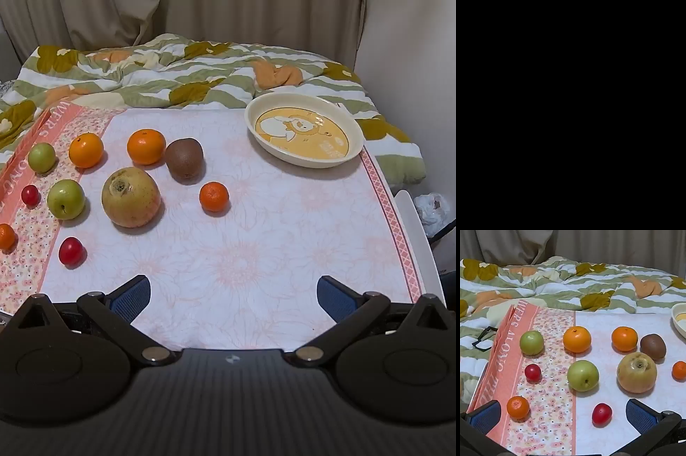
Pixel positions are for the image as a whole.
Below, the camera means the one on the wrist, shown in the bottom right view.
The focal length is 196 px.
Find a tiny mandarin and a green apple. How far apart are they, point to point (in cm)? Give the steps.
Tiny mandarin: at (680, 369), depth ≈ 32.9 cm
Green apple: at (583, 375), depth ≈ 31.5 cm
Difference in the image plane ≈ 19.3 cm
Depth difference = 32.9 − 31.5 = 1.4 cm
Straight-line distance = √(difference in the image plane² + depth difference²) = √(19.3² + 1.4²) = 19.4 cm
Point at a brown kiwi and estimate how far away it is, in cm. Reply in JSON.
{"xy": [653, 346], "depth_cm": 36.8}
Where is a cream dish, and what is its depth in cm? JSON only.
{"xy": [678, 329], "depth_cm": 42.3}
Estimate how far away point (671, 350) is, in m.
0.40
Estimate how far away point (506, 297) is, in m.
0.96
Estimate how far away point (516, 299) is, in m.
0.88
